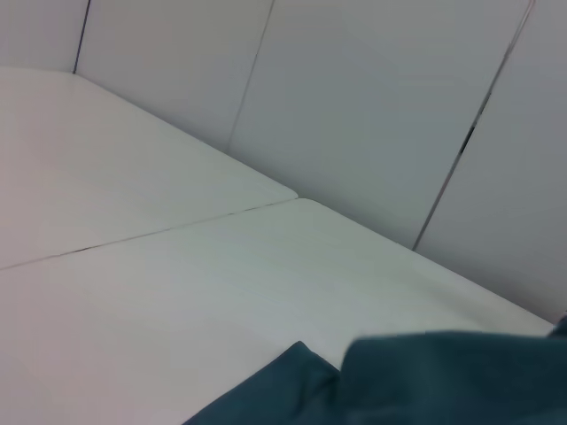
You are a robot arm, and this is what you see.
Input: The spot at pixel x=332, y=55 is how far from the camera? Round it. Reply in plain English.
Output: The spot at pixel x=332, y=55 sits 0.88 m from the camera.
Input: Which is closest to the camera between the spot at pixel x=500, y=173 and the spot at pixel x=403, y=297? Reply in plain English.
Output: Comparing the spot at pixel x=500, y=173 with the spot at pixel x=403, y=297, the nearer to the camera is the spot at pixel x=403, y=297.
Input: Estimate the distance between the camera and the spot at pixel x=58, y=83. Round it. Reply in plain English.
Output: As far as I can tell, the spot at pixel x=58, y=83 is 1.04 m from the camera.
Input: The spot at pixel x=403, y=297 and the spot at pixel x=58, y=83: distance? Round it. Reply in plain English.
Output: distance from the spot at pixel x=403, y=297 to the spot at pixel x=58, y=83 is roughly 0.77 m
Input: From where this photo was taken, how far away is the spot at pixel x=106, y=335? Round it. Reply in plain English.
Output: From where the picture was taken, the spot at pixel x=106, y=335 is about 0.41 m away.
